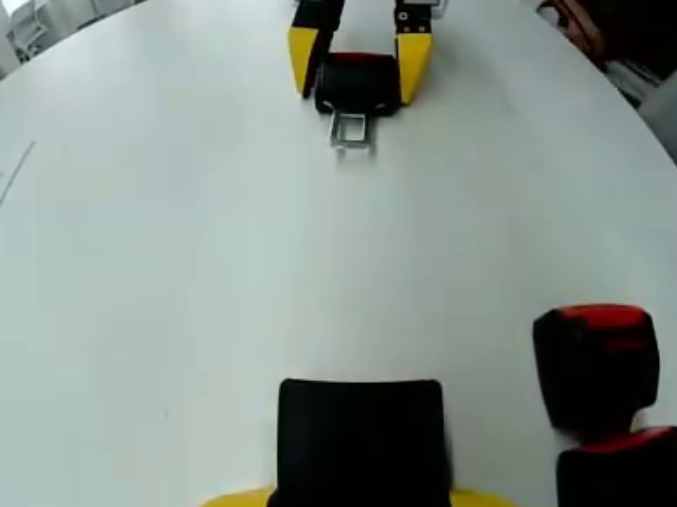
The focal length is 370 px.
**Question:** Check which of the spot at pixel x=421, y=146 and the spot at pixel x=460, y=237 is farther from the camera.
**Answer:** The spot at pixel x=421, y=146.

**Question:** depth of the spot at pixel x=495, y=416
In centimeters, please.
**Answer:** 12.2 cm.

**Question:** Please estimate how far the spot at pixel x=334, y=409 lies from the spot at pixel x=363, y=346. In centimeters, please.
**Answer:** 4.7 cm.

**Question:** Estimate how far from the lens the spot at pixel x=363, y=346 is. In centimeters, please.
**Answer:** 14.2 cm.

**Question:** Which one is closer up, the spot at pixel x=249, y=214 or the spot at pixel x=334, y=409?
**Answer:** The spot at pixel x=334, y=409.

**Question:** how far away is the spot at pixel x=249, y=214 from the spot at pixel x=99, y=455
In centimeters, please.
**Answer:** 13.5 cm.

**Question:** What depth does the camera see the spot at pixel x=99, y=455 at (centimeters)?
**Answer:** 12.0 cm.

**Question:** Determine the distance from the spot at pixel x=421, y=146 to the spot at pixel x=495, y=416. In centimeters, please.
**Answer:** 14.8 cm.

